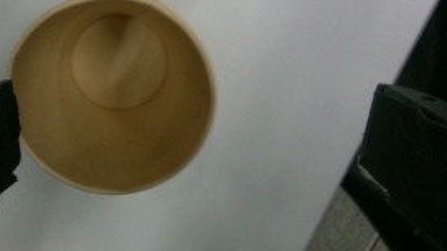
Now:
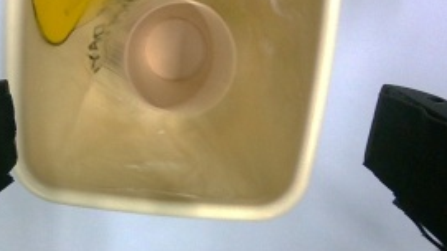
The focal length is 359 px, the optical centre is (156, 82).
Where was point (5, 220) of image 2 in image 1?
out of view
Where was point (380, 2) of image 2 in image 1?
out of view
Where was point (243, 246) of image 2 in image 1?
out of view
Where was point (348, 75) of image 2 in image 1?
out of view
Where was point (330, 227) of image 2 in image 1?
out of view
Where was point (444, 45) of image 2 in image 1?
out of view
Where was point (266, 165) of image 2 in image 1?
out of view
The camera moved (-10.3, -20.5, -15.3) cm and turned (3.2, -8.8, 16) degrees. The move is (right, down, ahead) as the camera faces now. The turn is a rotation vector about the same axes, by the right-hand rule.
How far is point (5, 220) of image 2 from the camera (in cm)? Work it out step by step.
In image 1: out of view, so can't triangulate
Estimated depth ≈ 35.1 cm
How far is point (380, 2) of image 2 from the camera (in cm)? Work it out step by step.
In image 1: out of view, so can't triangulate
Estimated depth ≈ 30.7 cm
